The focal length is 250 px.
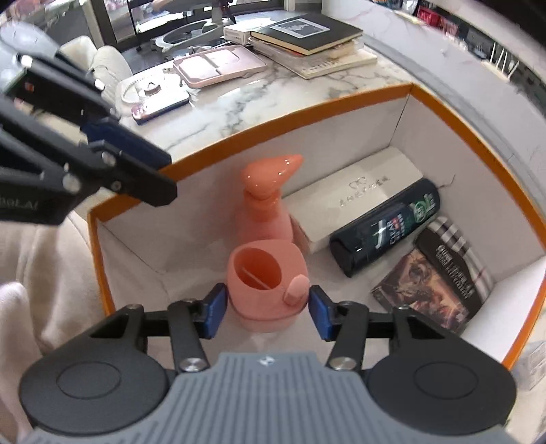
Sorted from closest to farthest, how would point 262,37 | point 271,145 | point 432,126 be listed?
point 271,145
point 432,126
point 262,37

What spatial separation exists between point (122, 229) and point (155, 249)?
0.133ft

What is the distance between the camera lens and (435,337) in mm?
62

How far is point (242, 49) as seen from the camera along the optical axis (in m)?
0.415

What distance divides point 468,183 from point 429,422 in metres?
0.233

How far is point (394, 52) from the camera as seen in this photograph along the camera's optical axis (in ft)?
4.301

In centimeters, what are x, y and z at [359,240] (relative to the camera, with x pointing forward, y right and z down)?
(19.7, 7.2, 0.8)

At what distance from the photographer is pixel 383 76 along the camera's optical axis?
0.399 meters

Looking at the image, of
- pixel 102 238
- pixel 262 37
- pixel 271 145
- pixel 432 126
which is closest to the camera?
pixel 102 238

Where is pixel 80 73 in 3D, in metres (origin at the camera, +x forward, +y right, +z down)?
(0.095, -0.110, -0.091)

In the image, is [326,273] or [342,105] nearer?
[342,105]

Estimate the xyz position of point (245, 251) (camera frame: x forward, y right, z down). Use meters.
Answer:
(0.131, -0.013, 0.011)

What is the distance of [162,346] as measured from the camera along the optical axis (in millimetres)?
187

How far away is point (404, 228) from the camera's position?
0.672ft

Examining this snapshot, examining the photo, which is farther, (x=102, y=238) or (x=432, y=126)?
(x=432, y=126)

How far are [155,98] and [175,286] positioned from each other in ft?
1.122

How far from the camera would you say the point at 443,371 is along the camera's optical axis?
4.5cm

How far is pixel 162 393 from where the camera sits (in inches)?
1.73

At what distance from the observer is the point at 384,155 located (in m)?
0.244

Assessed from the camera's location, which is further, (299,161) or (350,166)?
(350,166)

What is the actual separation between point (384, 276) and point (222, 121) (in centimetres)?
28.5

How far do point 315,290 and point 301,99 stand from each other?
326 millimetres

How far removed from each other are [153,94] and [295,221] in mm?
375
